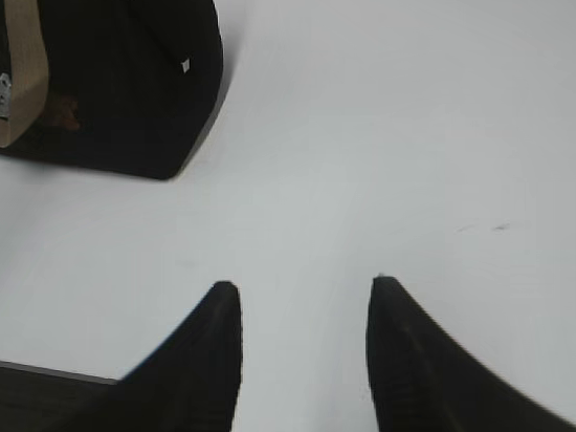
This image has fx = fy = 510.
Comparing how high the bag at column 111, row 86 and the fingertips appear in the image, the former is higher.
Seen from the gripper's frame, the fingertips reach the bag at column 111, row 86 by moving 5.0 inches to the left, 0.3 inches up and 10.1 inches forward.
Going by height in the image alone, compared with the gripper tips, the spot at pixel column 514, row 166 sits higher.
